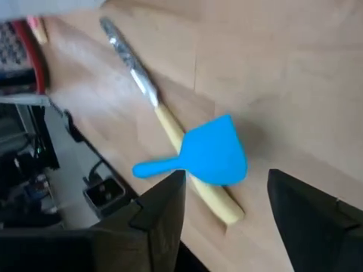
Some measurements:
> What's the spacing between the jaw tips and the pale-handled knife at x=174, y=134? Answer in a sentence.
I estimate 92 millimeters.
